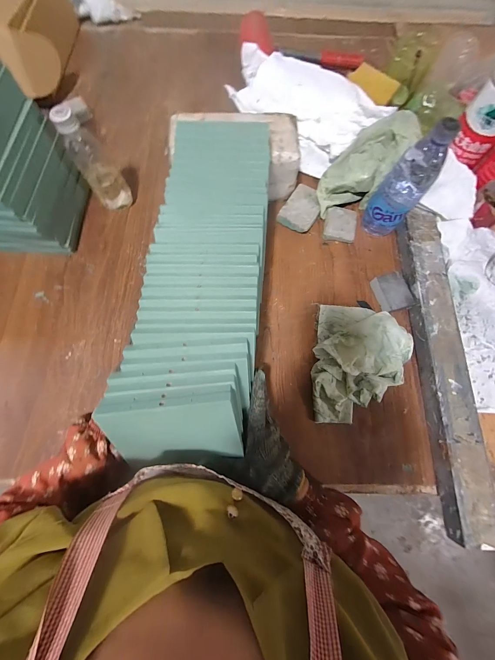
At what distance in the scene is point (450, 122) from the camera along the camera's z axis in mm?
326

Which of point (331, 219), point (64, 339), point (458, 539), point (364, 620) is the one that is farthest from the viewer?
point (331, 219)

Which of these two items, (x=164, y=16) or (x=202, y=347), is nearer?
(x=202, y=347)

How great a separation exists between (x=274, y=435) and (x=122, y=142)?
0.666m

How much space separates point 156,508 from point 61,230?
1.560 feet

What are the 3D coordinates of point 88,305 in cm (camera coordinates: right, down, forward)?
(-28.9, -4.4, 45.1)

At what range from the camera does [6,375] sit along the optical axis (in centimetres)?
40.9

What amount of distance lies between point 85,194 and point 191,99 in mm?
339

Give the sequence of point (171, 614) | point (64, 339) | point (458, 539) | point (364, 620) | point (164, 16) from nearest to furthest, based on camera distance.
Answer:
point (171, 614) < point (364, 620) < point (458, 539) < point (64, 339) < point (164, 16)

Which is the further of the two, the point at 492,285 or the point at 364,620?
the point at 492,285

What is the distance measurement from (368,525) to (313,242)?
4.120 feet

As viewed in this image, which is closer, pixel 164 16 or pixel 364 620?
pixel 364 620

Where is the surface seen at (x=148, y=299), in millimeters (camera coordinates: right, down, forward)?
(-122, -38, 306)

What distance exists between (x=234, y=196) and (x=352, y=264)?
0.270 m

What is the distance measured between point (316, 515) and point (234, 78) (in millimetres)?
921

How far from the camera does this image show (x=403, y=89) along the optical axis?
56.3 cm

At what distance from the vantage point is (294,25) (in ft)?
2.166

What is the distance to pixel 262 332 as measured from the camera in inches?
17.43

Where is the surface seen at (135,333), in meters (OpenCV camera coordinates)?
(-0.133, 0.004, 0.293)

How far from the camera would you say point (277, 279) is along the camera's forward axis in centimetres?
47.3

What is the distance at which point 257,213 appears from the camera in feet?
1.133

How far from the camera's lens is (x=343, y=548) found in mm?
278

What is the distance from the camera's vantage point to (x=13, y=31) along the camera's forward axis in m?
0.463
